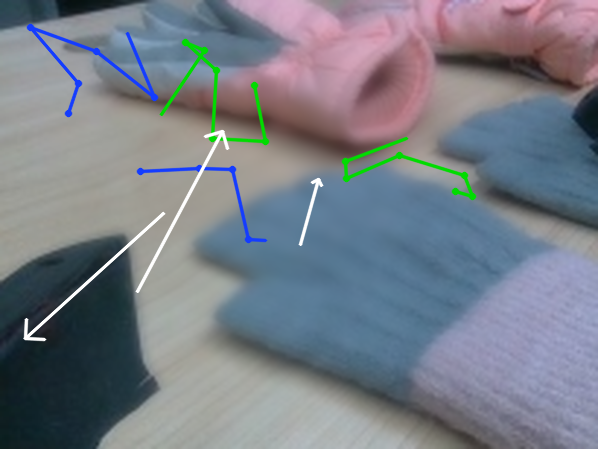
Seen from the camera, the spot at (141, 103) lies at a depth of 370 mm.
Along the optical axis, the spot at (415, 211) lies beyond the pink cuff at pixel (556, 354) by 79 mm.
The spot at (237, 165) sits 301 mm from the camera.
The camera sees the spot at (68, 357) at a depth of 82 mm.
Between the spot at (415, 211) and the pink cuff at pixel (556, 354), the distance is 90 mm.
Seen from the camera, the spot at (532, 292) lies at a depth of 179 mm.
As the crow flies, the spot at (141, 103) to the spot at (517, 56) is 230 mm.
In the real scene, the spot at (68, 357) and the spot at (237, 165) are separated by 224 mm, point to point.
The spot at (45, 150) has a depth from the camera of 321 mm.
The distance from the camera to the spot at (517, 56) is 391 mm.
